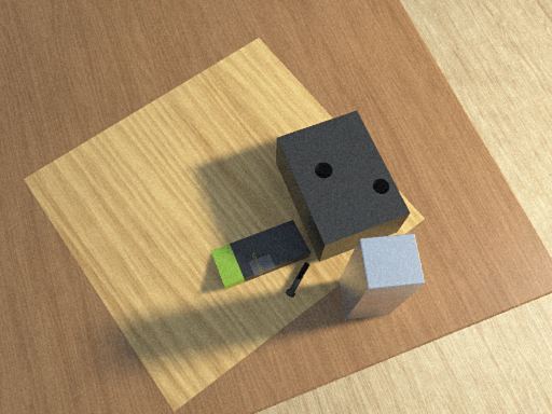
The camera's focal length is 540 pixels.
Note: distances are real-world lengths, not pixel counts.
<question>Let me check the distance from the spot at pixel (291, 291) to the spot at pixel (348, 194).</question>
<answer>13.6 cm.</answer>
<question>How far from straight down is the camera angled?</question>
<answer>22°.</answer>
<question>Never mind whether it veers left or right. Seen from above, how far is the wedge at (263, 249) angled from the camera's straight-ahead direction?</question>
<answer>66°.</answer>
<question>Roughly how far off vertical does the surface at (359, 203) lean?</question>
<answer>90°.</answer>
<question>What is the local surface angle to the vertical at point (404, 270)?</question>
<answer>90°.</answer>
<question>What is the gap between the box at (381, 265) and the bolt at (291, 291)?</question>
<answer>4.0 cm.</answer>
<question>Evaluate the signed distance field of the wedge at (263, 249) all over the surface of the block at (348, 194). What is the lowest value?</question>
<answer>0.9 cm.</answer>
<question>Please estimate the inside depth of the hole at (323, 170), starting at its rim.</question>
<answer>3.4 cm.</answer>
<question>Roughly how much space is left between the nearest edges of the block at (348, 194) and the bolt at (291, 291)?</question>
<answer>1.4 cm.</answer>
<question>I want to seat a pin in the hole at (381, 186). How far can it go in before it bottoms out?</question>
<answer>2.6 cm.</answer>
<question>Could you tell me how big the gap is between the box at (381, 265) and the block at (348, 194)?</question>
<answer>3.0 cm.</answer>
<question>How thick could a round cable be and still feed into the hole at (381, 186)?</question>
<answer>2.0 cm.</answer>
